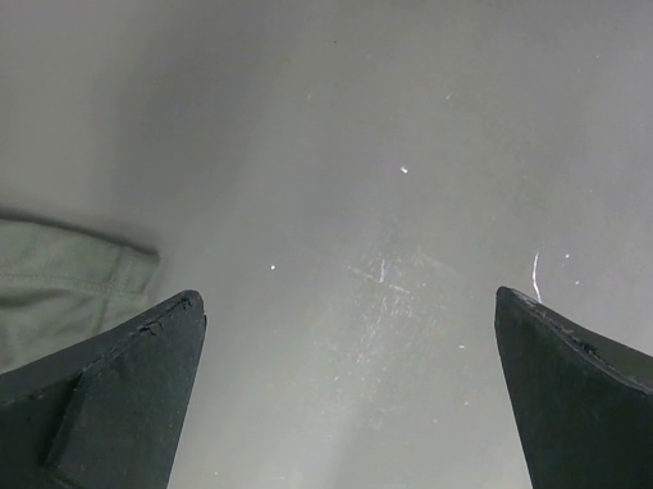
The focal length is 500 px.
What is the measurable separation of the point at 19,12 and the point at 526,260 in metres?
0.309

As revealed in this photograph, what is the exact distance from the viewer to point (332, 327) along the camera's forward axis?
29.5cm

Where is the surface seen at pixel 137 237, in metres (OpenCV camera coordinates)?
(-0.098, -0.004, 0.262)

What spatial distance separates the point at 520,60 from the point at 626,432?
10.59 inches

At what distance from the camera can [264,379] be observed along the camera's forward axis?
0.956 ft

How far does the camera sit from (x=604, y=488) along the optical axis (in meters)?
0.083

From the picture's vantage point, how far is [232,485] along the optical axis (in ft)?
0.978

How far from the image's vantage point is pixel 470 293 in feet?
1.027

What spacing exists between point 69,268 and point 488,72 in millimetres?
253

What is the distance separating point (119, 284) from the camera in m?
0.256

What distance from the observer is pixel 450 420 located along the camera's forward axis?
1.067ft

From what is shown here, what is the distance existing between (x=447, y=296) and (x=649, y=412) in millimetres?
241

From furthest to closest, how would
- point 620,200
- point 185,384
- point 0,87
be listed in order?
point 620,200 > point 0,87 > point 185,384

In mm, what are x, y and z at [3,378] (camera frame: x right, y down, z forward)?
(-55, 23, 87)

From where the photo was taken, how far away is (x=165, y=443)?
0.121 meters

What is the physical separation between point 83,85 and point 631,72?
1.070 ft

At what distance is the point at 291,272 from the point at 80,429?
0.202m

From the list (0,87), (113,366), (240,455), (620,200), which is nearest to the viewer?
(113,366)

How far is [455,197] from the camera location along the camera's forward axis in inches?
11.81

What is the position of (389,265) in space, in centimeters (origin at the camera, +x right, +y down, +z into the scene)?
(3.8, 1.3, 29.7)

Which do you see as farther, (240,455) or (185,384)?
(240,455)

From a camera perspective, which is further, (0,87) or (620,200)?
(620,200)

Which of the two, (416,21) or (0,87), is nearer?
(0,87)
